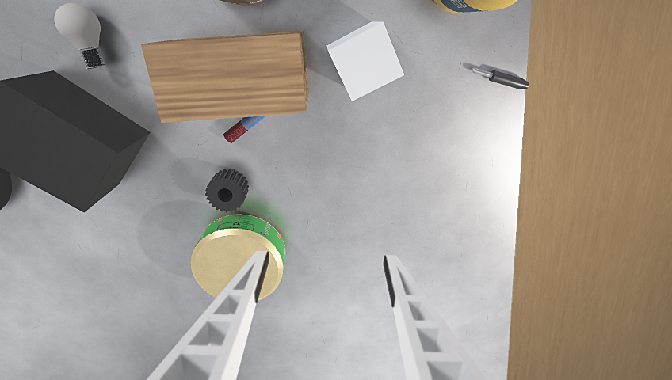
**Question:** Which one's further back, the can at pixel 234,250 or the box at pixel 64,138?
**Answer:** The can.

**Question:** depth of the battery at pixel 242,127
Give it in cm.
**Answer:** 30.8cm.

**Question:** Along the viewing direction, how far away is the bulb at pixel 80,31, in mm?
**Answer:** 260mm.

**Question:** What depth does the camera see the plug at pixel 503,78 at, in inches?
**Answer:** 11.9in.

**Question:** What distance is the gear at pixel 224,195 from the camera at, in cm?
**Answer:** 33.4cm.

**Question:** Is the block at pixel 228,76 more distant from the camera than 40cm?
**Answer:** Nope.

